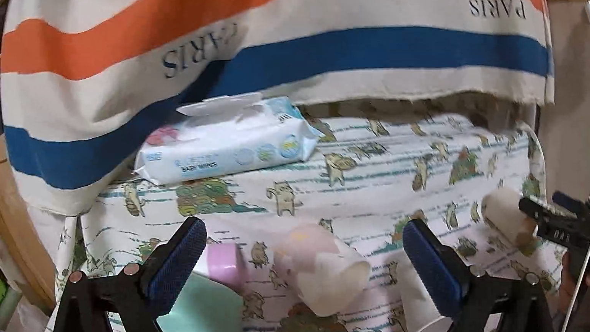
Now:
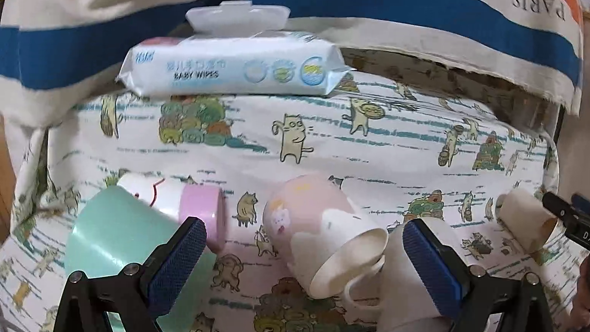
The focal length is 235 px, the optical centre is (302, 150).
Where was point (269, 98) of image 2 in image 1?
[260, 172]
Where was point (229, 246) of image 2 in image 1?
[250, 285]
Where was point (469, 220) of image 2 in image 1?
[455, 226]
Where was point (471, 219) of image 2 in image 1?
[457, 226]
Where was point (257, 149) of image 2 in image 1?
[259, 210]
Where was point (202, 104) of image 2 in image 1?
[208, 185]
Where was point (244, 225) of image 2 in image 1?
[259, 266]
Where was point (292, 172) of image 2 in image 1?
[290, 222]
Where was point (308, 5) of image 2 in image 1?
[277, 74]
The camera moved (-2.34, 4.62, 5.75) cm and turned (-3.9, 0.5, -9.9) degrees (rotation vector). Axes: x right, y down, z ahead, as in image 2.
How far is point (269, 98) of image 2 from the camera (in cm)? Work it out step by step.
In image 1: (260, 172)
Lens distortion: small
Without the rotation = (260, 172) rotated by (3.9, -0.5, 9.9) degrees = (256, 148)
Shift in y = 148 − 98 = 50 px
Pixels from centre = 148 − 150 = -2 px
Depth = (focal length × move down − pixels from centre × move ahead) ÷ shift = (235 × 4.62 − (-2) × 5.75) ÷ 50 = (1085.7 − (-11.5)) ÷ 50 = 1097.2 ÷ 50 = 21.9 cm
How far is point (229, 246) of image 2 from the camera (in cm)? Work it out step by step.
In image 1: (250, 285)
Lens distortion: too large to triangulate
Depth by eye ≈ 22.6 cm
